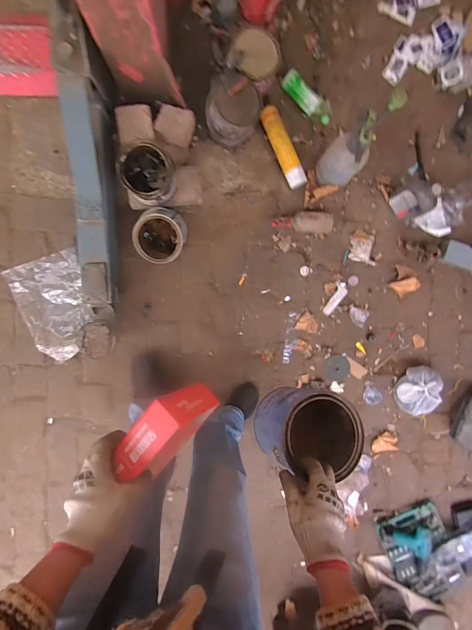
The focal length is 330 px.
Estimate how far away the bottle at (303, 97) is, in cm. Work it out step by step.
Edge pixels: (284, 75), (329, 122)
True size ≈ 21.7 cm
Size in pixels = √((329 − 284)² + (122 − 75)²) = 65 px
Distance = focal length × true size ÷ size in pixels = 330 × 21.7 ÷ 65 = 110.2 cm
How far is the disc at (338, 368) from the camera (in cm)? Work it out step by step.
Edge pixels: (338, 354), (338, 383)
True size ≈ 11.0 cm
Size in pixels = 383 − 354 = 29 px
Distance = focal length × true size ÷ size in pixels = 330 × 11.0 ÷ 29 = 125.2 cm
